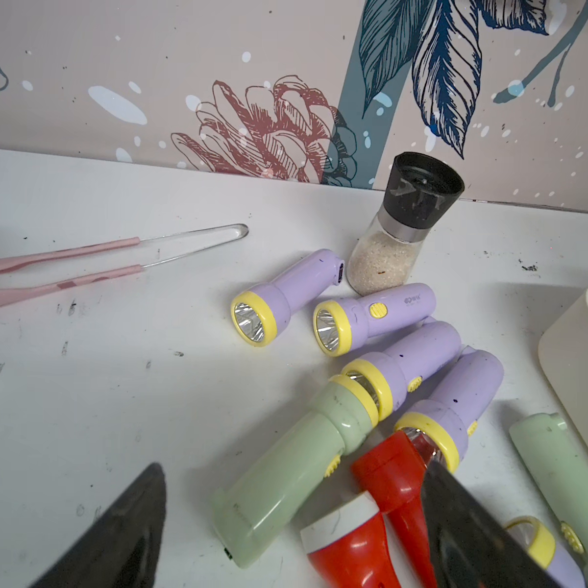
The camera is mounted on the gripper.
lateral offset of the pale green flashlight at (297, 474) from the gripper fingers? 3 mm right
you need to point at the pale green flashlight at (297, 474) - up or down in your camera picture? down
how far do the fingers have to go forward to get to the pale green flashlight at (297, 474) 67 mm
